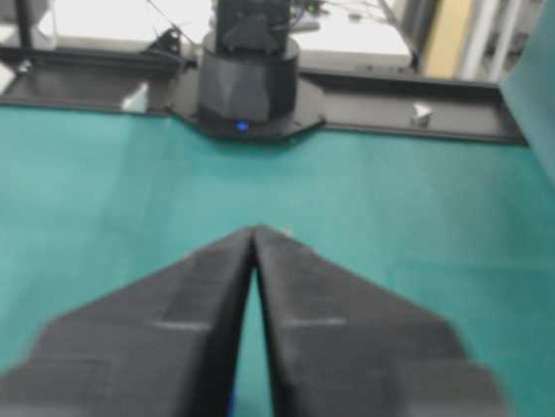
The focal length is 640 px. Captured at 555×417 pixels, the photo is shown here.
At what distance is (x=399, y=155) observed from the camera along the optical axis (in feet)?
2.519

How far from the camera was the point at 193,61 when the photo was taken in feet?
2.789

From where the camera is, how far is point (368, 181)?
714 mm

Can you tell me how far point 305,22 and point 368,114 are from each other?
1.187ft

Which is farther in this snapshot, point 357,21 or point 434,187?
point 357,21

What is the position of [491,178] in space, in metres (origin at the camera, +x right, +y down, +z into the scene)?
(0.248, -0.035, 0.754)

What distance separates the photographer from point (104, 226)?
598mm

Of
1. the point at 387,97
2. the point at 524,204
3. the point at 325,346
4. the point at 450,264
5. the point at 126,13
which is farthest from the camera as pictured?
the point at 126,13

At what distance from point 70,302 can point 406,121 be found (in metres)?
0.490

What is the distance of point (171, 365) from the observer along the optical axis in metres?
0.079

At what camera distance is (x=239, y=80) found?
2.379 ft

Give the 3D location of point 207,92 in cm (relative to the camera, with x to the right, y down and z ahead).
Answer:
(-8.2, -13.6, 75.4)

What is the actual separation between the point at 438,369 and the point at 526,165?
0.767m

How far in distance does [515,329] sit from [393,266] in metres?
0.118

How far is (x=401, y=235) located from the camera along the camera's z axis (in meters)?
0.645

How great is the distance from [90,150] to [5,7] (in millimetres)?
2585

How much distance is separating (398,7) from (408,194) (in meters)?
1.386

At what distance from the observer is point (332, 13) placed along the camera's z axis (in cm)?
117.0

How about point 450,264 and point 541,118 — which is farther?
point 541,118

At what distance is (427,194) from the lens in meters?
0.709

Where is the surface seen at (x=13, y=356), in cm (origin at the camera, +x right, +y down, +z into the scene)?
(-19.4, 10.9, 46.5)

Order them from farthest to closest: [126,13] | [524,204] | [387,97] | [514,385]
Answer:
1. [126,13]
2. [387,97]
3. [524,204]
4. [514,385]

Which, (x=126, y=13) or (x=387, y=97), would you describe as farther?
(x=126, y=13)
